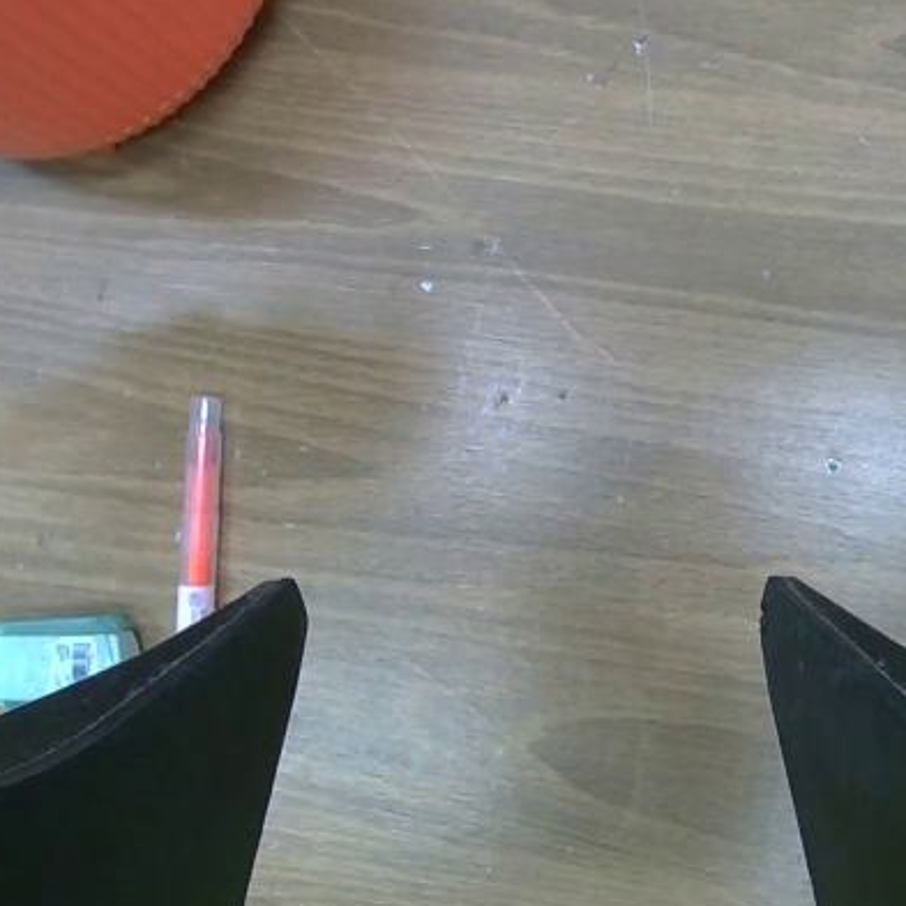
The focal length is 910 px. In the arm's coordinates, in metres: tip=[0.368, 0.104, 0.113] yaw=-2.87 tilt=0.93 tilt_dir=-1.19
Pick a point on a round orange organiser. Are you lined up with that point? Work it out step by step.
Round orange organiser: pixel (17, 40)
Where the gripper would land if lowered vertically: (599, 570)
Gap right in the picture ≈ -0.107 m
Gap up in the picture ≈ 0.113 m
Picture right, in the arm's axes = (cos(yaw), sin(yaw)) = (cos(-2.87), sin(-2.87)) = (-0.963, -0.268)
Picture up, in the arm's axes = (-sin(yaw), cos(yaw)) = (0.268, -0.963)
Move = gap right × picture right + gap up × picture up = -0.107 × (-0.963, -0.268) + 0.113 × (0.268, -0.963) = (0.133, -0.080) m
Target = tip + move = (0.368, 0.104) + (0.133, -0.080) = (0.501, 0.024) m
Length of the move = √(0.133² + (-0.080)²) = 0.155 m
Lined up (within 0.02 m)? 0.155 ≥ 0.02, so no
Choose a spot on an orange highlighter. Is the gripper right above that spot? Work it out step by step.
Orange highlighter: pixel (201, 453)
Where the gripper would land if lowered vertically: (599, 570)
Gap right in the picture ≈ -0.114 m
Gap up in the picture ≈ 0.035 m
Picture right, in the arm's axes = (cos(yaw), sin(yaw)) = (cos(-2.87), sin(-2.87)) = (-0.963, -0.268)
Picture up, in the arm's axes = (-sin(yaw), cos(yaw)) = (0.268, -0.963)
Move = gap right × picture right + gap up × picture up = -0.114 × (-0.963, -0.268) + 0.035 × (0.268, -0.963) = (0.119, -0.003) m
Target = tip + move = (0.368, 0.104) + (0.119, -0.003) = (0.487, 0.101) m
Length of the move = √(0.119² + (-0.003)²) = 0.119 m
Lined up (within 0.02 m)? 0.119 ≥ 0.02, so no
